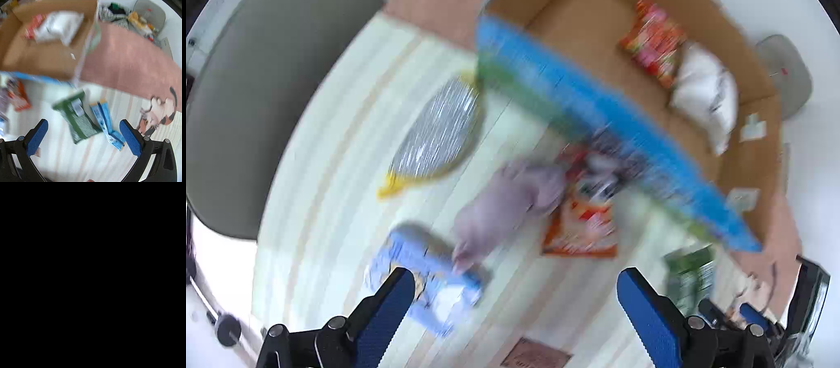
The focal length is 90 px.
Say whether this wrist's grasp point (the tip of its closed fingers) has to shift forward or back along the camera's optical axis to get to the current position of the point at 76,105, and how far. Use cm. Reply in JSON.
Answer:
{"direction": "forward", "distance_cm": 8.1}

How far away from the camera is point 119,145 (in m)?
0.205

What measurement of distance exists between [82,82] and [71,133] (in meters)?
0.135

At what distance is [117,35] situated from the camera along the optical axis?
23.6 cm

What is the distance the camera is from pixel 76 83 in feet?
0.687

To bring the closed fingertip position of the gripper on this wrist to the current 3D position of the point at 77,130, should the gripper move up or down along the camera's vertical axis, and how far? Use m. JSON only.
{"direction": "down", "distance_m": 0.057}

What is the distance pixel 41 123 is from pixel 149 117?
30.1 centimetres

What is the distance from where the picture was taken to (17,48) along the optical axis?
0.613 feet

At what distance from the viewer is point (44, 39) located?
17.6 centimetres

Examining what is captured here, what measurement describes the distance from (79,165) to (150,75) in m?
0.374

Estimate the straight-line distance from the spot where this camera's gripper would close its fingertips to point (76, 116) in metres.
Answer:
0.085

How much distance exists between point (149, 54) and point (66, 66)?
0.294 metres

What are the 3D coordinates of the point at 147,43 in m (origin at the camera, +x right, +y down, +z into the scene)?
(0.228, -0.190, 0.252)

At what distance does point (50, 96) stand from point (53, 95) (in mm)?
11

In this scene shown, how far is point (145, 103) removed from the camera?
0.763 ft

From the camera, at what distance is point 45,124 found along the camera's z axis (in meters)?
0.084

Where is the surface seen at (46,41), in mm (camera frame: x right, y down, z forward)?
(-128, -150, 201)

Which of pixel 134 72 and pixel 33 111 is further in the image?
pixel 134 72

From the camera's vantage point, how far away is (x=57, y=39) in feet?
0.656

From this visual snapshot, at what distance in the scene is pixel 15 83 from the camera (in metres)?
0.165

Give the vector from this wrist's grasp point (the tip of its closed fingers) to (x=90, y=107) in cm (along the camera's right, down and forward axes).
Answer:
(0.9, -0.2, 8.5)

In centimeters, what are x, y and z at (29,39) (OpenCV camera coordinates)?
(-19.3, -17.4, 19.1)

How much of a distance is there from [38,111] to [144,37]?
45.7 cm

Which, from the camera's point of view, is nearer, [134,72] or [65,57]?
[65,57]
